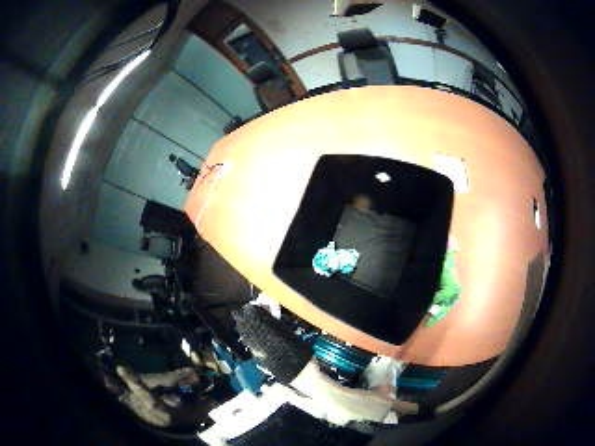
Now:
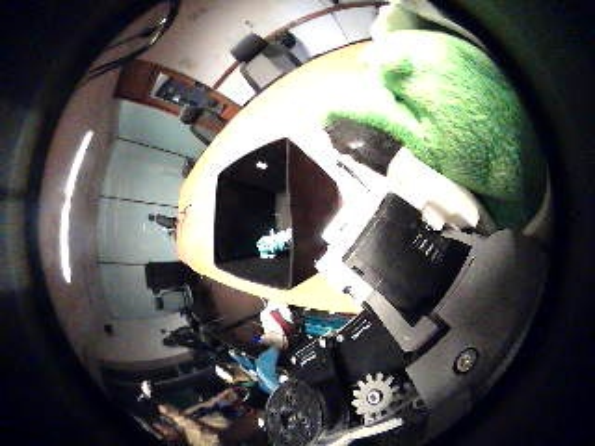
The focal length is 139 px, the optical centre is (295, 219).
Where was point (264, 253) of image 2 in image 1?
[321, 268]
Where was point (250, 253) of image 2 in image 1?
[308, 263]
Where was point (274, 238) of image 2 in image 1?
[335, 255]
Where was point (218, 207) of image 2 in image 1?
[306, 197]
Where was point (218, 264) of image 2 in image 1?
[277, 269]
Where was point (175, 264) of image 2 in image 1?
[177, 213]
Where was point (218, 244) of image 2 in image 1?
[286, 244]
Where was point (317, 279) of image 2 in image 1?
hidden
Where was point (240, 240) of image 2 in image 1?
[305, 245]
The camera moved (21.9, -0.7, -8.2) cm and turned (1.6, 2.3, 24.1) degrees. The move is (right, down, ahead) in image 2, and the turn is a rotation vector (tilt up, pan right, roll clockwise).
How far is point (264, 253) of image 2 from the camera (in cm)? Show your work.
In image 1: (321, 268)
Lens distortion: small
Without the rotation = (321, 268) rotated by (-1.6, -2.3, -24.1) degrees = (334, 258)
Disparity in x = 334 - 264 = 70 px
Pixels from centre = 334 - 295 = 39 px
Depth = (focal length × move right - pixels from centre × move ahead) / disparity = (139 × 21.9 - 39 × (-8.2)) / 70 = (3044.1 - (-319.8)) / 70 = 3363.9 / 70 = 48.1 cm
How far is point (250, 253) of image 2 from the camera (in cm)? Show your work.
In image 1: (308, 263)
Lens distortion: small
Without the rotation = (308, 263) rotated by (-1.6, -2.3, -24.1) degrees = (320, 259)
Disparity in x = 320 - 250 = 70 px
Pixels from centre = 320 - 295 = 25 px
Depth = (focal length × move right - pixels from centre × move ahead) / disparity = (139 × 21.9 - 25 × (-8.2)) / 70 = (3044.1 - (-205)) / 70 = 3249.1 / 70 = 46.4 cm
